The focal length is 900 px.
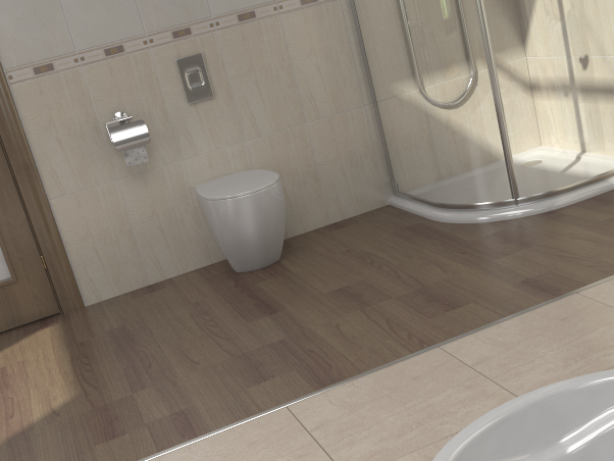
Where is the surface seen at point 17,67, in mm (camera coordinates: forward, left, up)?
(3807, 1197, 673)

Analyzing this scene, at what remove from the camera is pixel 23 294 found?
157 inches

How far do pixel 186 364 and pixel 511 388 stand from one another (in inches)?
47.4

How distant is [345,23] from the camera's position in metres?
4.23

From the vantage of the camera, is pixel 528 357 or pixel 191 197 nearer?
pixel 528 357

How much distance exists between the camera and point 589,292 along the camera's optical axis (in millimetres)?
2824

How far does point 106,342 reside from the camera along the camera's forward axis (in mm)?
3524

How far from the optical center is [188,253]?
13.7 ft

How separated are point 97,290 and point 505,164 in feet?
6.13

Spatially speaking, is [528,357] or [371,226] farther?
[371,226]

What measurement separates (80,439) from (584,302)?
1.59 metres

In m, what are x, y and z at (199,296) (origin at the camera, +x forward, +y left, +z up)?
(3.80, 0.45, -0.28)

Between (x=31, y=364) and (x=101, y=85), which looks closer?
(x=31, y=364)

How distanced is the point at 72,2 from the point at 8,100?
49 cm

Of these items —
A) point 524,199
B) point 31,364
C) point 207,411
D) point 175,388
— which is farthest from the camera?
point 524,199

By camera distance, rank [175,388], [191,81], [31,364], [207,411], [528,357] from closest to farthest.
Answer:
[528,357] → [207,411] → [175,388] → [31,364] → [191,81]

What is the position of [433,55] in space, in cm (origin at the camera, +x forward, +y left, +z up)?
(371, -52, 71)

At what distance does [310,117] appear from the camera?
425cm

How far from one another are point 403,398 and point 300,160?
2.01 meters

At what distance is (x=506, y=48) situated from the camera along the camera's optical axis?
3.59m

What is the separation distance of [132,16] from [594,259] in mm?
2173

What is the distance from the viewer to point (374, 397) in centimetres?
250

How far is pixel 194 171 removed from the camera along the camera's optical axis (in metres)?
4.12
